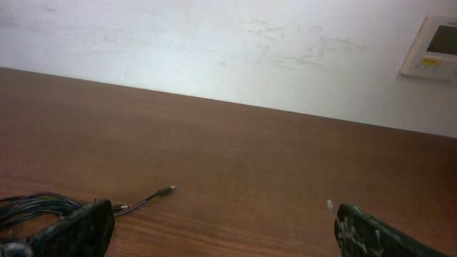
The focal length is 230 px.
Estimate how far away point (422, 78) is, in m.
0.55
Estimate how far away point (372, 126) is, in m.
0.61
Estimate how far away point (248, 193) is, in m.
0.34
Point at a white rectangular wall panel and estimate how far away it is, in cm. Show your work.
Location: (436, 48)
Edges: (428, 77), (431, 15)
Apparent size = sqrt((431 - 428)^2 + (77 - 15)^2) = 62 px
Actual size ≈ 13.6 cm
Distance from the camera = focal length * actual size / apparent size = 230 * 13.6 / 62 = 50.5 cm
